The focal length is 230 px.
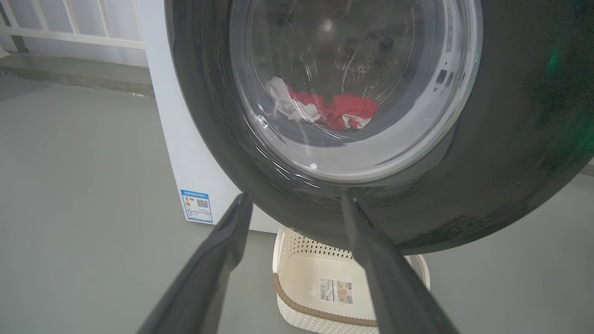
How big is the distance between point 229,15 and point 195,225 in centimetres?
53.1

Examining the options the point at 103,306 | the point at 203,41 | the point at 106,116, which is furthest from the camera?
the point at 106,116

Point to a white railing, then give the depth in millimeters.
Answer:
[69, 36], 1114 millimeters

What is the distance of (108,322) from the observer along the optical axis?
0.433 metres

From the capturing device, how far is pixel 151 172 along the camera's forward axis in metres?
0.786

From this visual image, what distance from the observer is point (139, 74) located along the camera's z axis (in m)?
1.177

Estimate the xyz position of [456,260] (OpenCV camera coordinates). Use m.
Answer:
(0.486, 0.248, 0.675)

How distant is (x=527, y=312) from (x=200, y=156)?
0.927 meters

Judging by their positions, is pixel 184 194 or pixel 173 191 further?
pixel 173 191

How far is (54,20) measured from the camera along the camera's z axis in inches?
41.93

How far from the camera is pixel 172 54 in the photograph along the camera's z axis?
0.336 m

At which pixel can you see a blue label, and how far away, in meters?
[197,205], 0.583 meters

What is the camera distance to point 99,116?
1.037 m

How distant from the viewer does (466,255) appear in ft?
2.279

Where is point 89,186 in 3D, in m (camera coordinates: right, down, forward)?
(-0.669, 0.023, 0.701)

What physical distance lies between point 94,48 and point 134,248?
130.0 centimetres

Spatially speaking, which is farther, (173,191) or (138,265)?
(173,191)

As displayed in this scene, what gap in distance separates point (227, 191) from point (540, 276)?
38.61 inches

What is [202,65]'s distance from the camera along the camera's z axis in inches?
13.42
